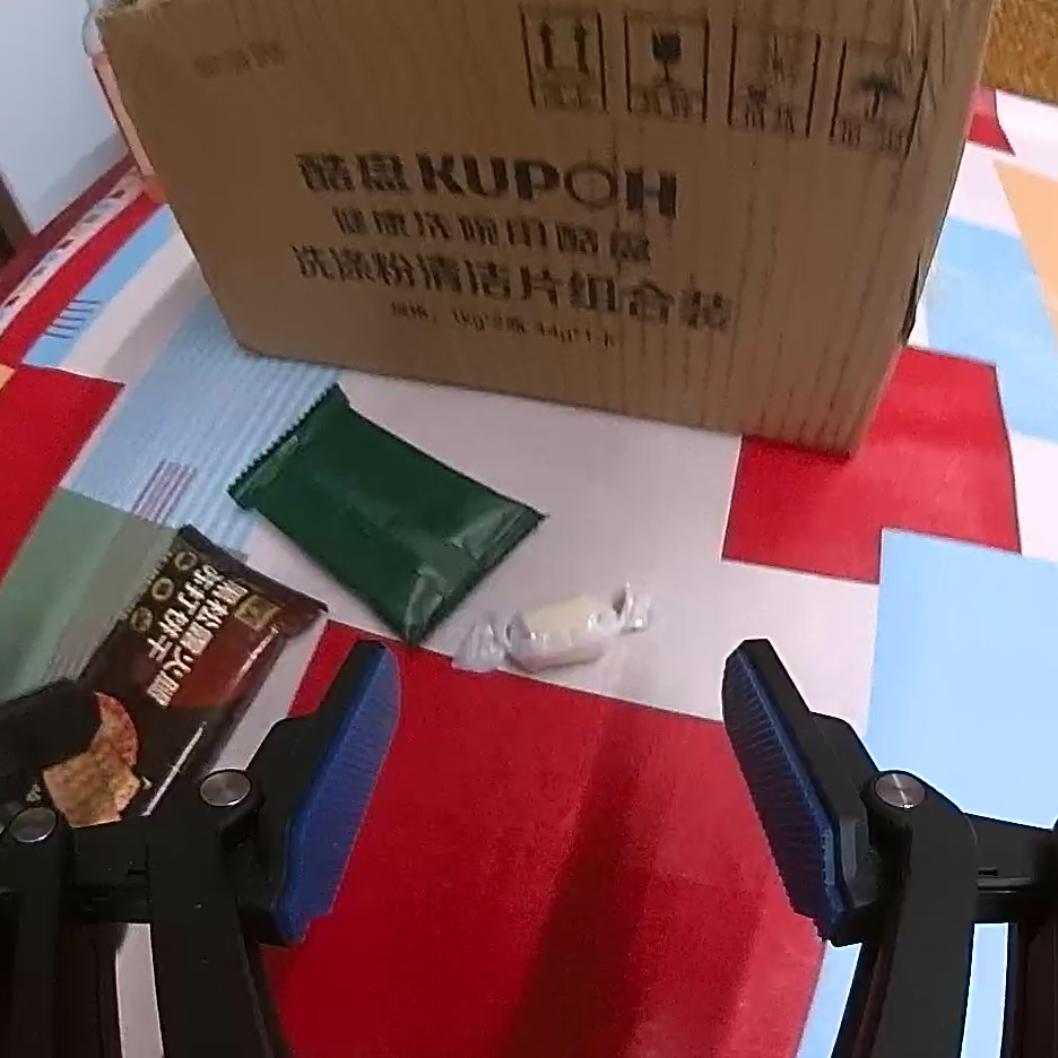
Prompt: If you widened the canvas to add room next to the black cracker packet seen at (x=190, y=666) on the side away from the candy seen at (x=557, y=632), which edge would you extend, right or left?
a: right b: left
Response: b: left

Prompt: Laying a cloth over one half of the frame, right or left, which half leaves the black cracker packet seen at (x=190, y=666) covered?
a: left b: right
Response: a: left

